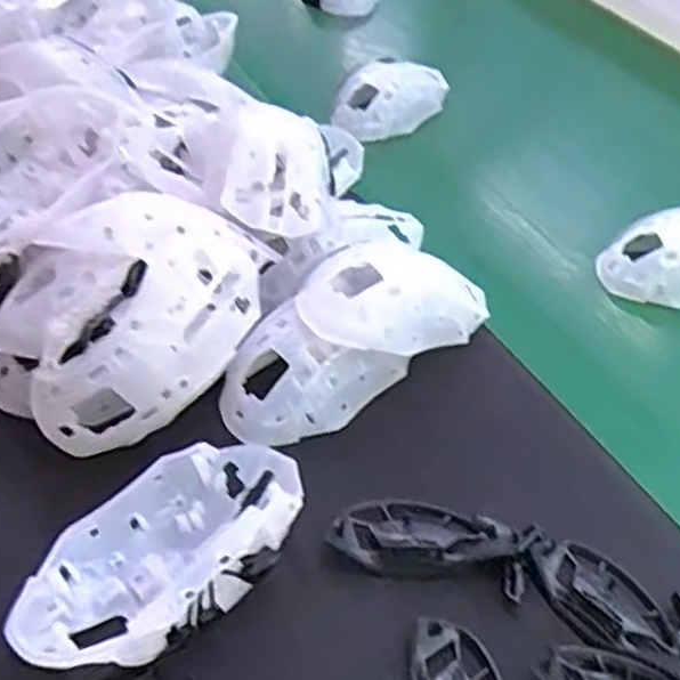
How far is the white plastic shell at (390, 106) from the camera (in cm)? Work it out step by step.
Endpoints: (334, 100), (444, 100)
Actual size: about 8.9 cm
Apparent size = 444 - 334 = 110 px
Focal length: about 770 px
Depth = focal length * actual size / apparent size = 770 * 8.9 / 110 = 62.3 cm
